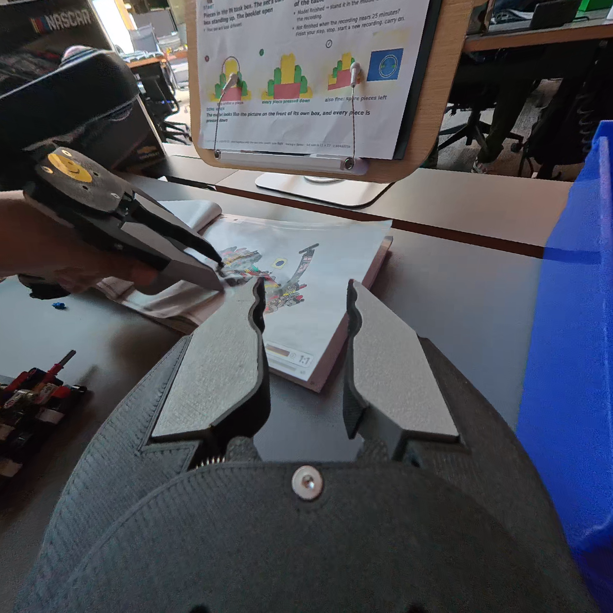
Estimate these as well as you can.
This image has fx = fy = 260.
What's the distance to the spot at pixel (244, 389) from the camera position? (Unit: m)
0.072
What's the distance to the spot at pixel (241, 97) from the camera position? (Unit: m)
0.328
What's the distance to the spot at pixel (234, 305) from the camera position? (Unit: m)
0.110
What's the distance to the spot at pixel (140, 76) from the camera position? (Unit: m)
2.736
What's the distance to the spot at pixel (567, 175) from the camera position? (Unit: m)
1.591
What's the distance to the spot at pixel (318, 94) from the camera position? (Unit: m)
0.284
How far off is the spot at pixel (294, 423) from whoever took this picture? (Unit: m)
0.176
